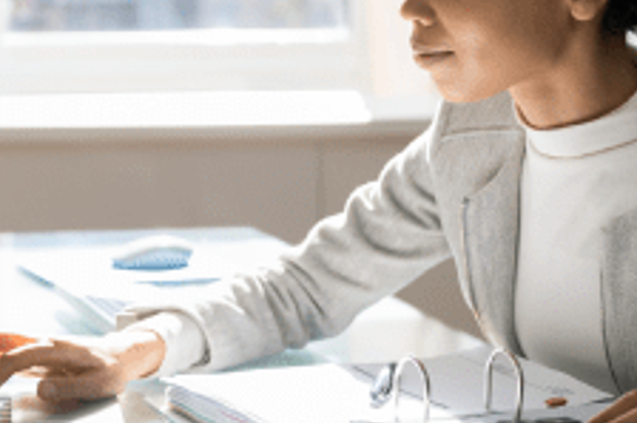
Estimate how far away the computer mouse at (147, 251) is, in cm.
157.7
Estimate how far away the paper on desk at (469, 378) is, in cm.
95.6
